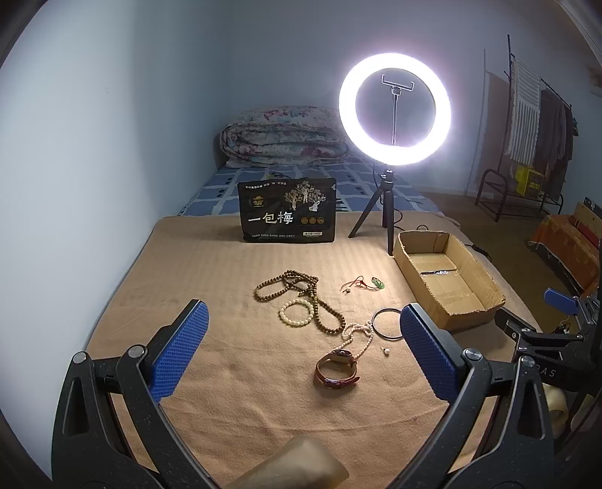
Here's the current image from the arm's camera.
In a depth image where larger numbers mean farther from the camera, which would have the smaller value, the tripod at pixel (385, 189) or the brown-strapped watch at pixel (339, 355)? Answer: the brown-strapped watch
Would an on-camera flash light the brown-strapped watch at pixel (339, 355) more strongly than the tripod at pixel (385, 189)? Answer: yes
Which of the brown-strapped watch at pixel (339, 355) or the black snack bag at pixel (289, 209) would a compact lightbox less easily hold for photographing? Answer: the black snack bag
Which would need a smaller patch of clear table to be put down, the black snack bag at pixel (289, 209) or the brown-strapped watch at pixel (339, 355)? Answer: the brown-strapped watch
